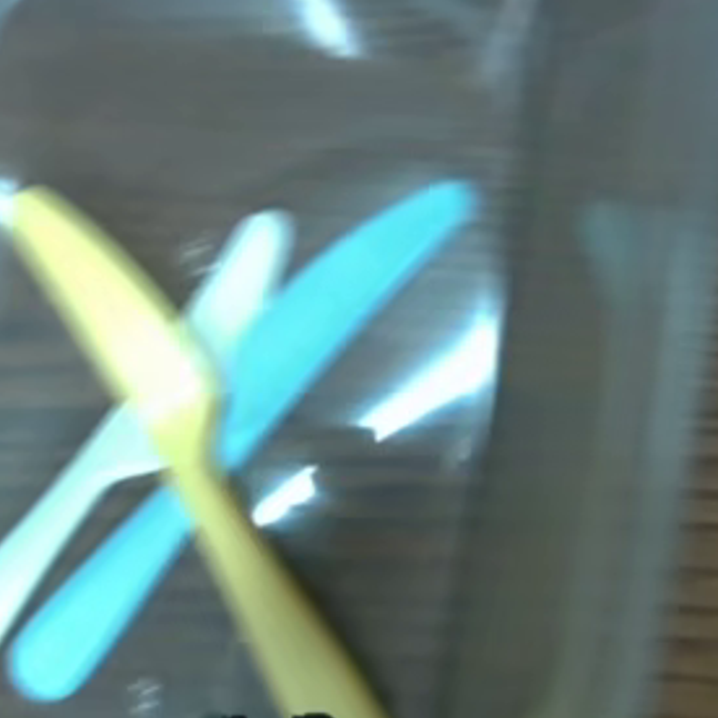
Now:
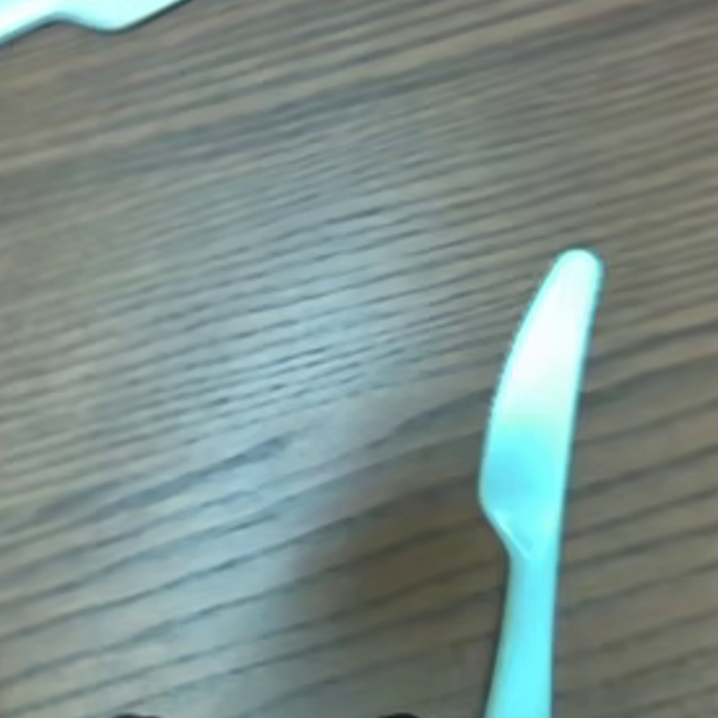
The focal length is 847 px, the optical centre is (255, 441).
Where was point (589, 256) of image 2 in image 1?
out of view
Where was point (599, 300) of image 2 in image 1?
out of view
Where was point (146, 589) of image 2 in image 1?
out of view
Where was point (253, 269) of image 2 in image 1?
out of view
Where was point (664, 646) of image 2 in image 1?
out of view
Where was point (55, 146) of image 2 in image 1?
out of view
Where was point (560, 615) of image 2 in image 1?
out of view
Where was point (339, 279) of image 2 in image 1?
out of view
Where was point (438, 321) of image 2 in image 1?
out of view
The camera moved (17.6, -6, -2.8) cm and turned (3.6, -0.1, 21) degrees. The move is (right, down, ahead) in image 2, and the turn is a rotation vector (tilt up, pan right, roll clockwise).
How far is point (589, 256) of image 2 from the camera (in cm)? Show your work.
Same point in image 1: out of view, so can't triangulate
Depth ≈ 22.3 cm
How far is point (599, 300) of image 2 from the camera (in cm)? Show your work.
Same point in image 1: out of view, so can't triangulate
Depth ≈ 22.3 cm
